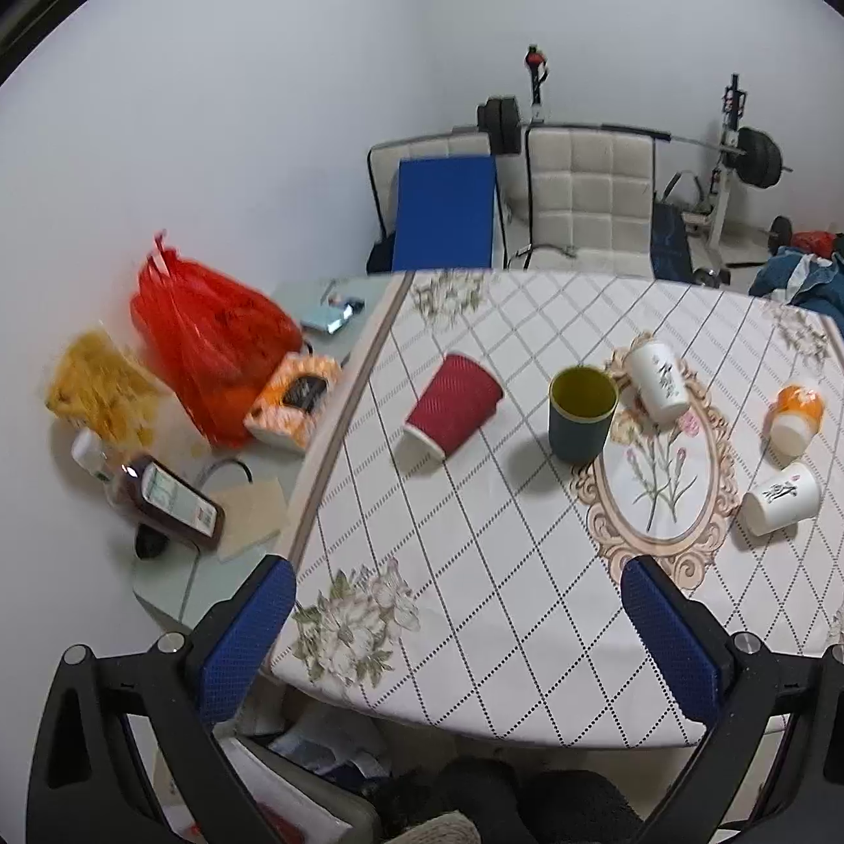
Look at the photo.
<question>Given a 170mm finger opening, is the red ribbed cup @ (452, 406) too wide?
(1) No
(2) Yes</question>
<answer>(1)</answer>
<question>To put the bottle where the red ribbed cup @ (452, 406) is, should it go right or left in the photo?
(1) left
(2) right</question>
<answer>(2)</answer>
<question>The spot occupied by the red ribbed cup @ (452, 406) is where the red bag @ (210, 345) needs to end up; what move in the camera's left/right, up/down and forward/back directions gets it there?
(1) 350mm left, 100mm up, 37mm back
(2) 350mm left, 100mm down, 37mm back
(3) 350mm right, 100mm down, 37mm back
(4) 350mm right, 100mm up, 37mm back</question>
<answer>(3)</answer>
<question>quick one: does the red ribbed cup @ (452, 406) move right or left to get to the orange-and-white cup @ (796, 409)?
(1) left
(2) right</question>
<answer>(2)</answer>
